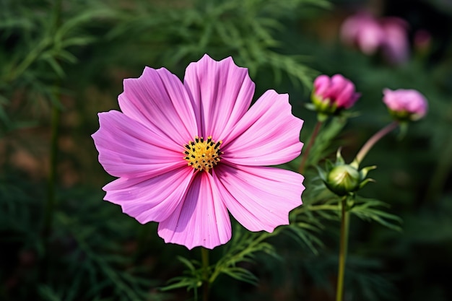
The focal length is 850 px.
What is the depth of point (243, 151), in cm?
31.7
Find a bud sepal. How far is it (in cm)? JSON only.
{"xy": [344, 176], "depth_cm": 30.7}
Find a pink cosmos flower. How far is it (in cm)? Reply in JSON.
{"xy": [201, 153], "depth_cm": 30.8}
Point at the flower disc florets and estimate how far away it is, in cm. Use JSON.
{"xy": [203, 153], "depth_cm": 30.9}
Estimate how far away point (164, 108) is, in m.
0.31
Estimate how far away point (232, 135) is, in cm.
31.8
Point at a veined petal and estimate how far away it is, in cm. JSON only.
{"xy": [133, 148], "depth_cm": 30.1}
